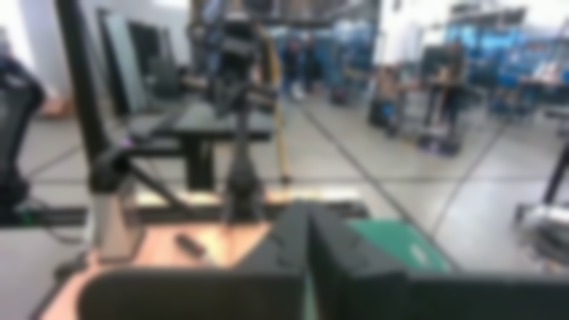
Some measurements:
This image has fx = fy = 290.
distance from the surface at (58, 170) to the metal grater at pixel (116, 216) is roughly 3.18 m
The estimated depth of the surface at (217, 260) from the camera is 0.67 m.
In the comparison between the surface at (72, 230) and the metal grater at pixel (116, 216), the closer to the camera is the metal grater at pixel (116, 216).
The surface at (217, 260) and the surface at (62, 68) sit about 6.13 m from each other.
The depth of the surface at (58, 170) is 3.05 m.
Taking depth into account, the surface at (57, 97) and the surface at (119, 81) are 1.29 m apart.
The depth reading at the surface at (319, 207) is 0.10 m.
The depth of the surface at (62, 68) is 5.10 m.
